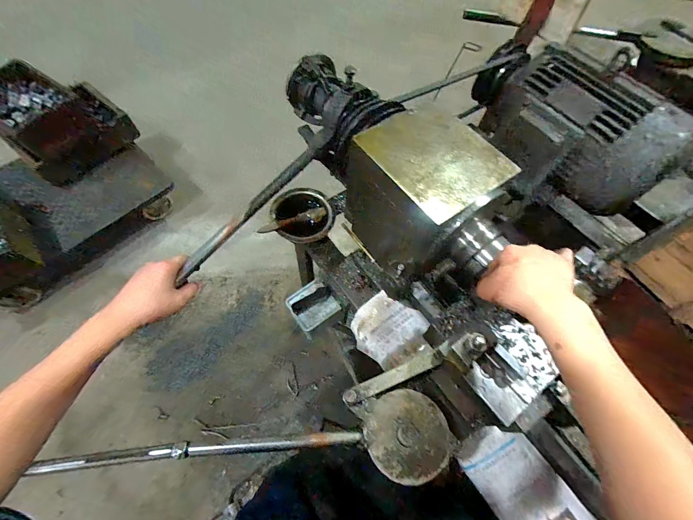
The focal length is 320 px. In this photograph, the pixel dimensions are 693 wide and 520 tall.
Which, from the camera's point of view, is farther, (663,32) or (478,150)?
(663,32)

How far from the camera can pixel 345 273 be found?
0.672 m

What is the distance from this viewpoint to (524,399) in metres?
0.380

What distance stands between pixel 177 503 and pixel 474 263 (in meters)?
1.251

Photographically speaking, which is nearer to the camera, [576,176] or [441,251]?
[441,251]

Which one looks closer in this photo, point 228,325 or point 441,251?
point 441,251

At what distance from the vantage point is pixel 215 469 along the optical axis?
111.7cm

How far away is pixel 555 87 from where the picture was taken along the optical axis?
22.05 inches

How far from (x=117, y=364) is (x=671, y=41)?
1984 millimetres

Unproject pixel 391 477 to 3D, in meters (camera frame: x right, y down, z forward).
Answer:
(0.051, 0.250, 0.363)

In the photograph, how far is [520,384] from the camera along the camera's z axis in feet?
1.264

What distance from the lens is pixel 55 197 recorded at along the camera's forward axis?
0.233 metres

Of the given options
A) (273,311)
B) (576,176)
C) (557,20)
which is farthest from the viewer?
(273,311)

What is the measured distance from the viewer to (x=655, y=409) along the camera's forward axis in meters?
0.239

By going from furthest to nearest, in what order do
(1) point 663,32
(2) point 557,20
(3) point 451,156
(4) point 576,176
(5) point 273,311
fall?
1. (5) point 273,311
2. (1) point 663,32
3. (2) point 557,20
4. (4) point 576,176
5. (3) point 451,156

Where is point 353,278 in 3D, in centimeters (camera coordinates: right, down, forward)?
(1.5, 3.9, 66.3)

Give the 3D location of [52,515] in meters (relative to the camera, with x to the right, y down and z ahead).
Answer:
(-0.857, 0.744, 0.914)

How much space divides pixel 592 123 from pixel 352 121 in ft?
1.306

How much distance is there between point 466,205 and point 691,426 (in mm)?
550

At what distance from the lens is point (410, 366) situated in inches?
16.39

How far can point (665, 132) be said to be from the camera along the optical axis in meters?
0.496

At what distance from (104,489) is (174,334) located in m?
0.492

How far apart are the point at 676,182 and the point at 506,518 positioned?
3.253 feet
